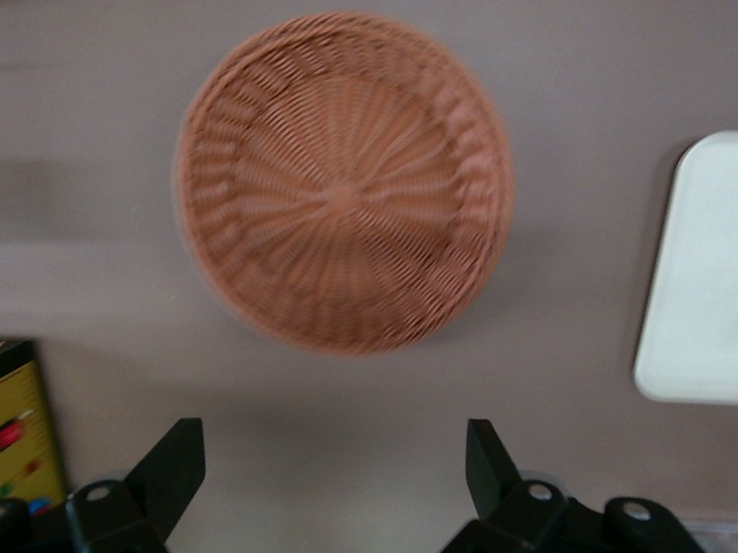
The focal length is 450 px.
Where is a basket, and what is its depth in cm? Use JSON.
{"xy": [343, 183], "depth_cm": 42.7}
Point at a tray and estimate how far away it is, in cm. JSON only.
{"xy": [698, 289], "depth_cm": 43.9}
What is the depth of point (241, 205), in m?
0.438
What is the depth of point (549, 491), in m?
0.103
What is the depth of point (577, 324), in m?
0.460
